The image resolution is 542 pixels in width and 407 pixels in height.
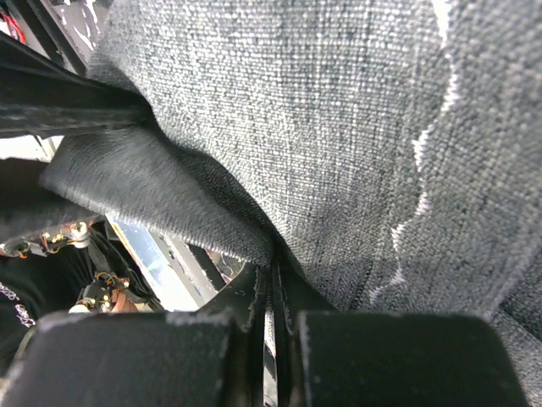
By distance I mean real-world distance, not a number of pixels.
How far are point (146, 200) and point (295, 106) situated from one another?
6.6 centimetres

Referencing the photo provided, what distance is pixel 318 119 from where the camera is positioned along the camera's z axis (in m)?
0.072

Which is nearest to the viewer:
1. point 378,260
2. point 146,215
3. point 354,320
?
point 354,320

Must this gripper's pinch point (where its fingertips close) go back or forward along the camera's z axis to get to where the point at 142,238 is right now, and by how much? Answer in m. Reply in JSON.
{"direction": "forward", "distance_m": 0.300}

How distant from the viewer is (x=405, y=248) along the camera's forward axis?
0.080 metres

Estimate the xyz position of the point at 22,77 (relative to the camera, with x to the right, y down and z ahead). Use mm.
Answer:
(-73, -38, 95)

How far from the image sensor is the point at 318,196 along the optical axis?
0.281ft

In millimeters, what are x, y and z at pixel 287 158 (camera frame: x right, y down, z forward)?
(3, -12, 83)

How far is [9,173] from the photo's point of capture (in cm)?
12.3

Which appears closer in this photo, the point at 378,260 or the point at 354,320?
the point at 354,320

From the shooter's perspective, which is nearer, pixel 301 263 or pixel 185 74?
pixel 185 74

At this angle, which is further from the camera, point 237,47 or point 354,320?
point 237,47

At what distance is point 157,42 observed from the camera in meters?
0.079

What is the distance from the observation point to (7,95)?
0.277 feet

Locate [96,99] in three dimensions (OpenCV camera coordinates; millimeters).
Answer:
(-54, -32, 99)

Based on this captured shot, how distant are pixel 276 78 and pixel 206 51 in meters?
0.018

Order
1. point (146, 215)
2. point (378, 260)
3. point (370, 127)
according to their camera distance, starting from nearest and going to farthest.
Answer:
point (370, 127)
point (378, 260)
point (146, 215)

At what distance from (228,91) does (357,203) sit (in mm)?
41

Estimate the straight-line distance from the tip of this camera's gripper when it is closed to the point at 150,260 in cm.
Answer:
39.0

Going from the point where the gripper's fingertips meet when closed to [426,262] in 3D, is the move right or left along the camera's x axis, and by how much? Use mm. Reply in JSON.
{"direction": "right", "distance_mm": 38}

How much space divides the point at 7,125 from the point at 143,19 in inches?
1.76

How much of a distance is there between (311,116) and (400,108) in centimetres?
1.9

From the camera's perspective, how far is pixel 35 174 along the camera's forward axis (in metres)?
0.127

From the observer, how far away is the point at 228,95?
8.0cm

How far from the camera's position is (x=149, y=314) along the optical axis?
3.4 centimetres

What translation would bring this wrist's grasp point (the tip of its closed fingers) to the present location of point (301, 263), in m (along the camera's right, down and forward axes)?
(0.010, -0.002, -0.047)

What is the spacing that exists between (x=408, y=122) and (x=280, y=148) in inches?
1.24
